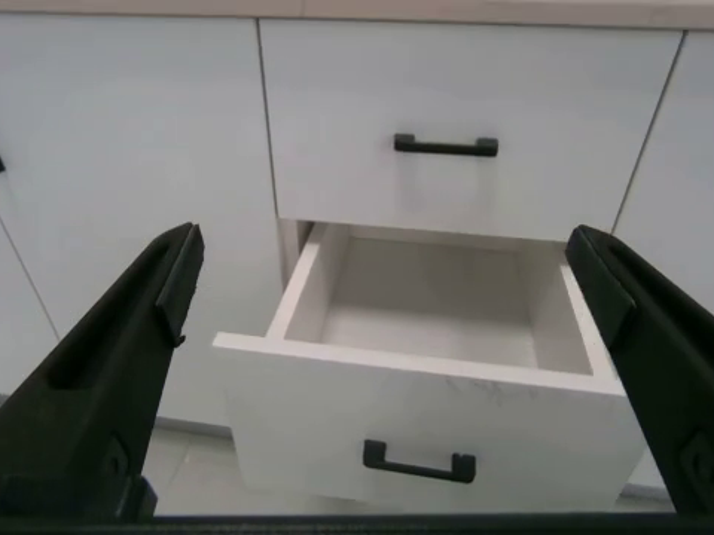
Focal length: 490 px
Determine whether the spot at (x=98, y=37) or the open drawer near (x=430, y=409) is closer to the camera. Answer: The open drawer near (x=430, y=409).
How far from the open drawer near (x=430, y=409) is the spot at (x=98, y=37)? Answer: About 48.3 cm.
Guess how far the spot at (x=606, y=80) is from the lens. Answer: About 44.2 cm.
